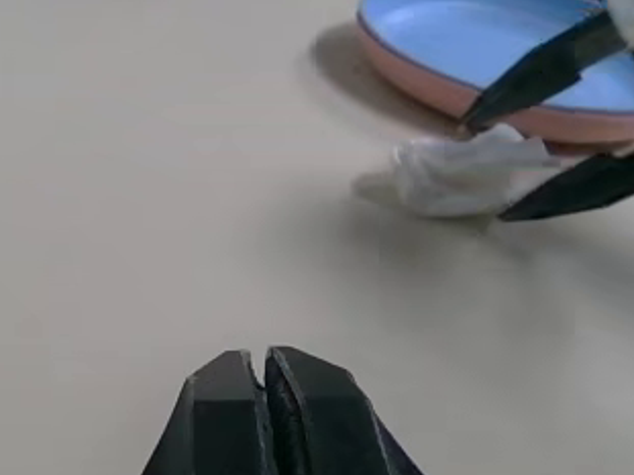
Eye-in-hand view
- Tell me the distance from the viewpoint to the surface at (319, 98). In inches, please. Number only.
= 17.4
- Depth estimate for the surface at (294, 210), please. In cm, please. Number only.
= 33.2
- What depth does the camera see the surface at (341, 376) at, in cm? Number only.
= 8.3
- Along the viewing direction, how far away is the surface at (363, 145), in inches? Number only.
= 15.7
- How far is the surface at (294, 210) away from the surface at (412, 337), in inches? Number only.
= 3.2
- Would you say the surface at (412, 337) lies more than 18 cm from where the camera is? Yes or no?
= yes
